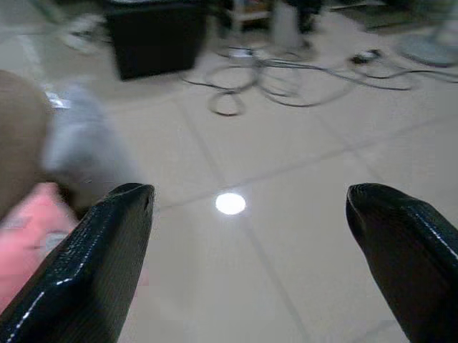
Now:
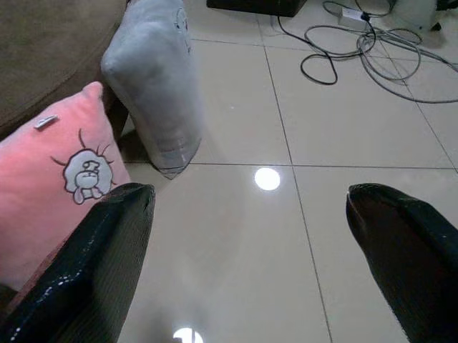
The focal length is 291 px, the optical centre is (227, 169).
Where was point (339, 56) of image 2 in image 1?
[239, 89]
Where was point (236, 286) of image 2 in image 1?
[210, 302]
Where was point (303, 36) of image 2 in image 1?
[204, 82]
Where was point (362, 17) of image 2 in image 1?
[247, 53]
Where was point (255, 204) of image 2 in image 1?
[206, 231]
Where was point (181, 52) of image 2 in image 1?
[104, 137]
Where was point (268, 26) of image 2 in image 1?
[174, 81]
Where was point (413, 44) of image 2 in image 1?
[293, 62]
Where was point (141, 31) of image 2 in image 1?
[68, 135]
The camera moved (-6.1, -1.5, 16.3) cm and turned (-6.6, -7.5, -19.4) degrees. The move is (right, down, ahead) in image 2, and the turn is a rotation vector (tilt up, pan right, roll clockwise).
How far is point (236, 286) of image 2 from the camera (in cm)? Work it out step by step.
Match in image 1: (210, 302)
Lens distortion: small
Corrected for the turn = (210, 302) rotated by (6.6, 7.5, 19.4) degrees = (212, 257)
Disparity in y = 257 − 286 = -29 px
Pixels from centre = 257 − 169 = 88 px
Depth = (focal length × move down − pixels from centre × move ahead) / disparity = (291 × (-1.5) − 88 × 16.3) / (-29) = (-436.5 − 1434.4) / (-29) = -1870.9 / (-29) = 64.5 cm
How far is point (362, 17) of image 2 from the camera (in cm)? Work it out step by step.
Match in image 1: (247, 53)
Lens distortion: small
Corrected for the turn = (247, 53) rotated by (6.6, 7.5, 19.4) degrees = (334, 30)
Disparity in x = 334 − 362 = -28 px
Pixels from centre = 334 − 227 = 107 px
Depth = (focal length × move right − pixels from centre × move ahead) / disparity = (291 × (-6.1) − 107 × 16.3) / (-28) = (-1775.1 − 1744.1) / (-28) = -3519.2 / (-28) = 125.7 cm
